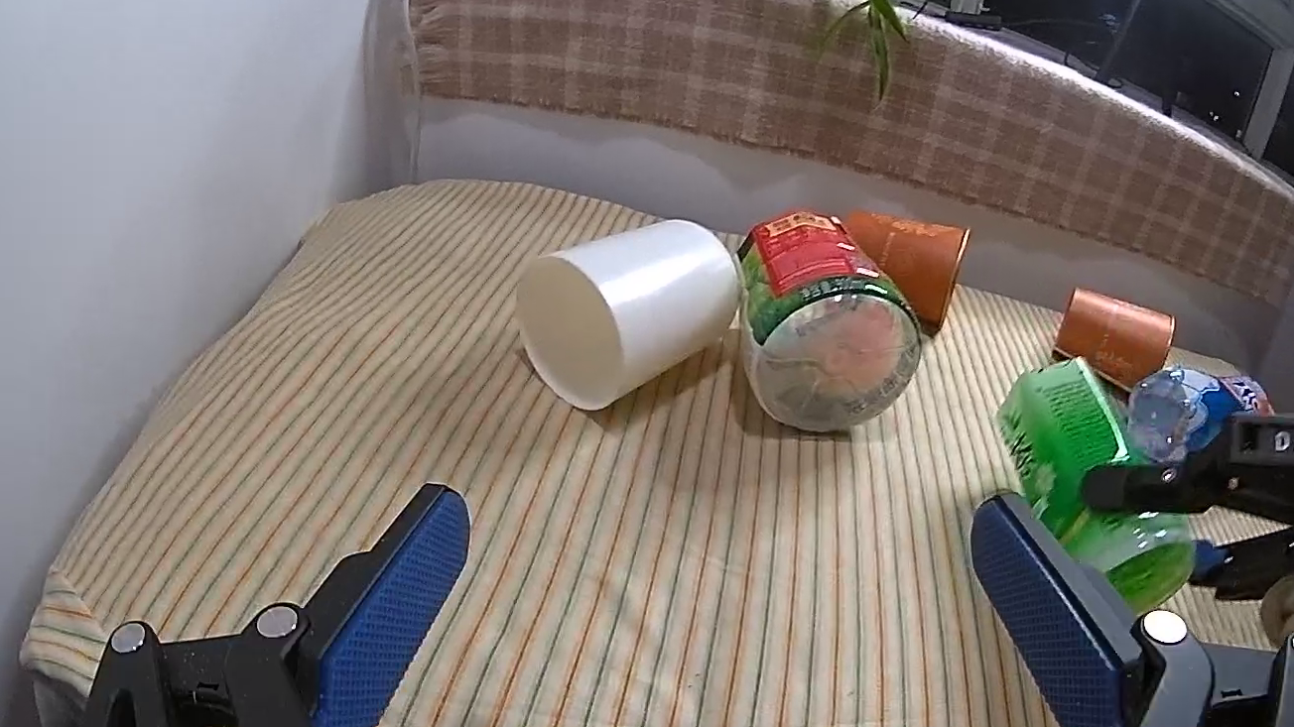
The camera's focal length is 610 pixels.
In a horizontally flipped copy of this photo, which side of the white cup at (610, 309) would the orange cup at (1122, 341) be on: left or right? Left
If this image had been mistakenly mirrored left-to-right, on which side of the orange cup at (1122, 341) would the white cup at (610, 309) appear, right or left? Right
